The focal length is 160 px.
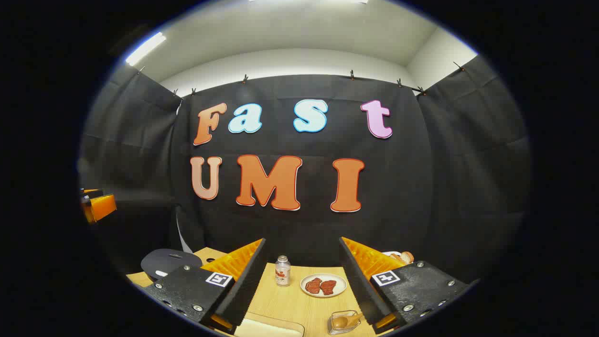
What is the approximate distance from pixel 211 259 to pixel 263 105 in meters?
1.05

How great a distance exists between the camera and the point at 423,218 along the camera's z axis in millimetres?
640

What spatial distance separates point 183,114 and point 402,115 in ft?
4.97

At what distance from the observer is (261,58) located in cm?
92.9

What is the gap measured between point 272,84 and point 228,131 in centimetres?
44.1

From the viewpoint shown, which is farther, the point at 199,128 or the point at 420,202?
the point at 199,128

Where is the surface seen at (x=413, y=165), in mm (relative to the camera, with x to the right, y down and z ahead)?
(646, -23, 694)

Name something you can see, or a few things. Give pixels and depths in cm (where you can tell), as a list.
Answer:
- rice cooker (169,262)
- clear glass container (344,321)
- small bottle (282,271): 44.8 cm

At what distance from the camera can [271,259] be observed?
0.73 meters

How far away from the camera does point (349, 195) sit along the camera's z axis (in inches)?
28.59

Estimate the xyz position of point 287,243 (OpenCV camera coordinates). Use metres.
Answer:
(-0.064, 0.450, 0.731)

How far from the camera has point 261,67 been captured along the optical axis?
913mm

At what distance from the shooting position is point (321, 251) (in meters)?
0.70

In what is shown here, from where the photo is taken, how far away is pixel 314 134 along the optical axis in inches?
30.74

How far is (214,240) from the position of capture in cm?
78.9

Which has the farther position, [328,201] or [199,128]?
[199,128]

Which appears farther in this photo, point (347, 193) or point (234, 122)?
point (234, 122)

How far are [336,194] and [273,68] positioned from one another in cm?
106.6
